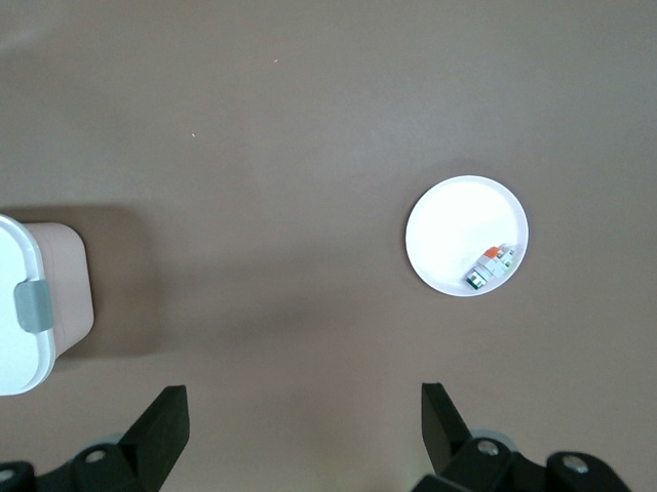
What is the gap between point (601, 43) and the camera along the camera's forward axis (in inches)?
22.50

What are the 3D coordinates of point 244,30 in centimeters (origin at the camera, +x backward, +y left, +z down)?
(-58.3, 12.7, -32.2)

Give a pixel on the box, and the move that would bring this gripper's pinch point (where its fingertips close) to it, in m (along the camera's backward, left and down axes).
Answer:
[27, 309], offset (-0.323, 0.365, 0.016)

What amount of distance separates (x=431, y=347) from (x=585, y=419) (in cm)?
29.0

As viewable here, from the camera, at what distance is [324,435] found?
0.675 metres

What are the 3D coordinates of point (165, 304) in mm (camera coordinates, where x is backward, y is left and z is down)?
(-649, 270, 94)

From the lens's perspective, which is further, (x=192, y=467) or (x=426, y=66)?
(x=192, y=467)

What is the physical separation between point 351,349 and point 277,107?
0.399 m

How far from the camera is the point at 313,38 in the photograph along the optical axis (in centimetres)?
58.3

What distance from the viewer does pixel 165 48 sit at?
59.1cm

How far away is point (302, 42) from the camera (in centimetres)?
58.4

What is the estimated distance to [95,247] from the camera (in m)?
0.638

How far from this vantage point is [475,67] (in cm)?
58.2

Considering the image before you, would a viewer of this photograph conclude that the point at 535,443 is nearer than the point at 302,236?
No

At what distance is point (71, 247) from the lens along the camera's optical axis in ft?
1.940

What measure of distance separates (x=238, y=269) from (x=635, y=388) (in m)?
0.678

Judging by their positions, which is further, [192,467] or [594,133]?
[192,467]

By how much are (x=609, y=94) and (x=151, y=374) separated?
0.844 meters
